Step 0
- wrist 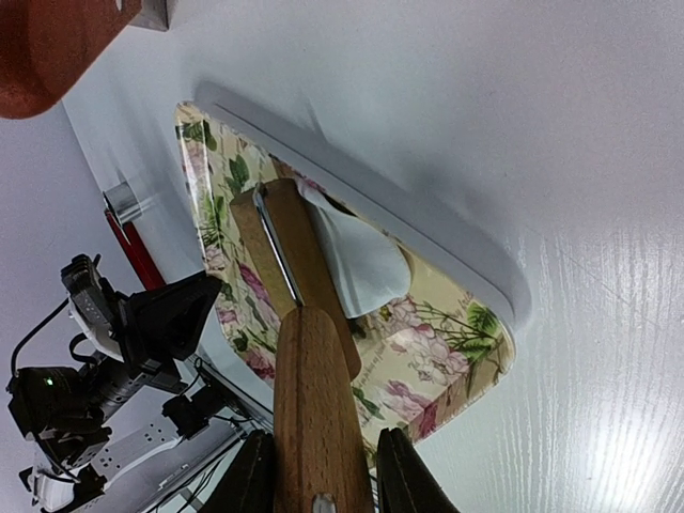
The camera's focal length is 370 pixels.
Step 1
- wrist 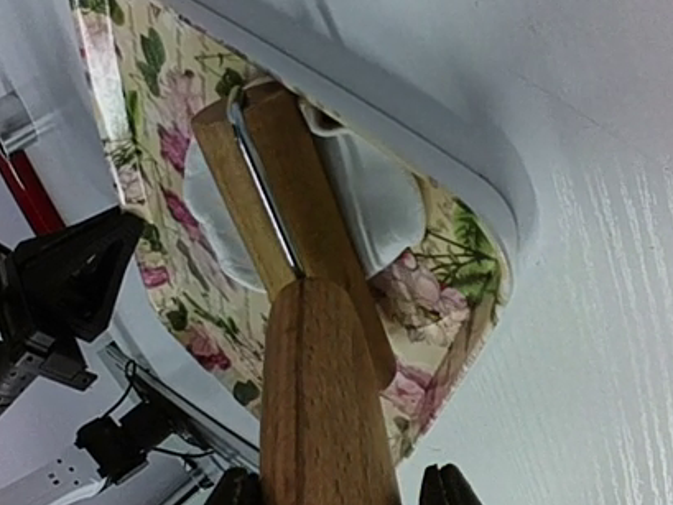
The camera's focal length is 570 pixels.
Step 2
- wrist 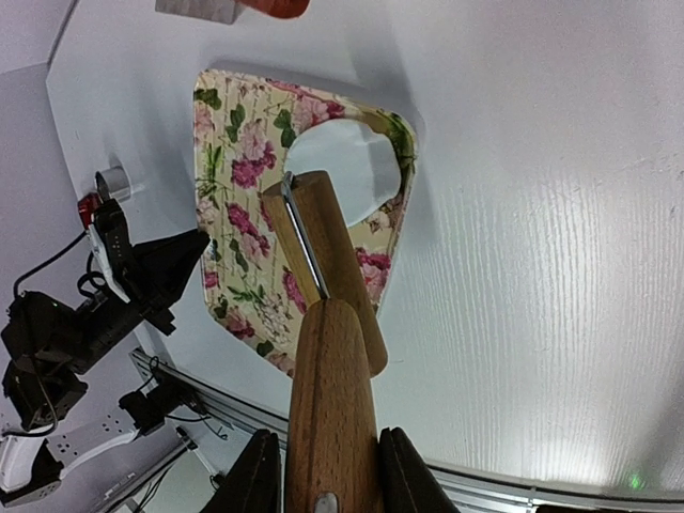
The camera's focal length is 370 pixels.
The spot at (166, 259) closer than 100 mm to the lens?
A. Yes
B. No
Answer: B. No
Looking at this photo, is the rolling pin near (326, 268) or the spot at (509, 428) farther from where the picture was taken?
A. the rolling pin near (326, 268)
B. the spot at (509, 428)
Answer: B. the spot at (509, 428)
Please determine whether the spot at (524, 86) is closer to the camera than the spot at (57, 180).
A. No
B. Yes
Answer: B. Yes
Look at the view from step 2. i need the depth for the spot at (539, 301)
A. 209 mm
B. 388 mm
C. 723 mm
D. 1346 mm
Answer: A. 209 mm
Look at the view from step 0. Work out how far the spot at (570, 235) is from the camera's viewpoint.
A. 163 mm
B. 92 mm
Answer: B. 92 mm
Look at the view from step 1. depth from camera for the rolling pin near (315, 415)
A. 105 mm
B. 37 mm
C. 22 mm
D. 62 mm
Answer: A. 105 mm
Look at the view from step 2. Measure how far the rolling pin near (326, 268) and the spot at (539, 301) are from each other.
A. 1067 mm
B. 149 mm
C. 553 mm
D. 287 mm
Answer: B. 149 mm
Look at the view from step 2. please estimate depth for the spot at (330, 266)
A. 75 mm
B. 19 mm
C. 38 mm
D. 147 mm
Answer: D. 147 mm
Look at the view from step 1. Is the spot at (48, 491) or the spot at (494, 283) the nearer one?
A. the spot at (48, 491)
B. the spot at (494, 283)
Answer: B. the spot at (494, 283)
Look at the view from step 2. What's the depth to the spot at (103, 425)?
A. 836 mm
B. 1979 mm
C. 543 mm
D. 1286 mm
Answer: C. 543 mm
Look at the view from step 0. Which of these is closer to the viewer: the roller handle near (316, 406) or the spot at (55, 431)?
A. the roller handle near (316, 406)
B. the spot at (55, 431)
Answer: A. the roller handle near (316, 406)
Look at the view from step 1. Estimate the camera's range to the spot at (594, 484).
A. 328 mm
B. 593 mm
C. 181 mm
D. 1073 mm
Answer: C. 181 mm
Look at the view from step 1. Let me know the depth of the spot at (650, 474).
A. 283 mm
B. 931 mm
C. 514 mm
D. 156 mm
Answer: D. 156 mm
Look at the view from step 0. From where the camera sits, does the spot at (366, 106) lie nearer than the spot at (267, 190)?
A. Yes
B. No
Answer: A. Yes
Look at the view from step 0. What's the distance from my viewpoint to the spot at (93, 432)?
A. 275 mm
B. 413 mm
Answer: A. 275 mm
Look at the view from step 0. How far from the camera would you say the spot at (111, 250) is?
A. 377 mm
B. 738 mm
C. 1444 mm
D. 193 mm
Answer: B. 738 mm
